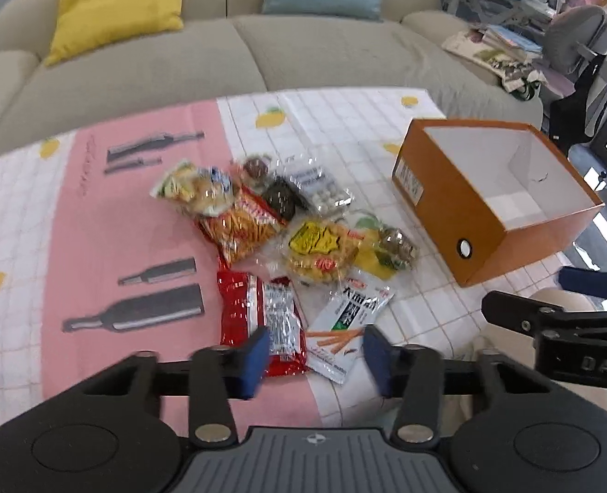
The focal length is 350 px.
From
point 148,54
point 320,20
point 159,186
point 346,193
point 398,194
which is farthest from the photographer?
point 320,20

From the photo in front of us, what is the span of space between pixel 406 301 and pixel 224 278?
0.692 feet

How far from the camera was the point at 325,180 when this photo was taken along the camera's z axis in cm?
44.6

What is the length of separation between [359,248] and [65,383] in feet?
1.270

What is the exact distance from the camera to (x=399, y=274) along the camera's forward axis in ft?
1.358

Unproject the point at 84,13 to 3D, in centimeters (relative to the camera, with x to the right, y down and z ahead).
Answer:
(-68.2, -71.7, 71.3)

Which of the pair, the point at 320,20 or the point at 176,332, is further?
the point at 320,20

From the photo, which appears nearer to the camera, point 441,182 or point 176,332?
point 176,332

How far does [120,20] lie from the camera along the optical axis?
2.463 ft

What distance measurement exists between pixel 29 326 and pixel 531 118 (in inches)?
56.61

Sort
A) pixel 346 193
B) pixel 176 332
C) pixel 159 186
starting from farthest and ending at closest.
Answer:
pixel 346 193, pixel 159 186, pixel 176 332

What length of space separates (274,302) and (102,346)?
0.649ft

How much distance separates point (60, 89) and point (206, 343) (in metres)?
0.775

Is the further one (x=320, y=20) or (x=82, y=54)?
(x=320, y=20)

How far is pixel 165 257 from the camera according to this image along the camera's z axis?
0.396 metres

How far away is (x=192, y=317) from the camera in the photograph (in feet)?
1.157

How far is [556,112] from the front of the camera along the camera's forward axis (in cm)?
102.7

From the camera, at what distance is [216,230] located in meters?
0.382

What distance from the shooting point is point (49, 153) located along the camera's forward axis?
0.503 meters

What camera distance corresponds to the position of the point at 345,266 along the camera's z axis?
1.267ft

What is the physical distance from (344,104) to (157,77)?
16.79 inches

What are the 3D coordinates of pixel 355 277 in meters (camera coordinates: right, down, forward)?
(0.060, 0.036, 0.396)

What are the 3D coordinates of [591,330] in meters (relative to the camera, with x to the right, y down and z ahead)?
(0.120, 0.035, 0.103)
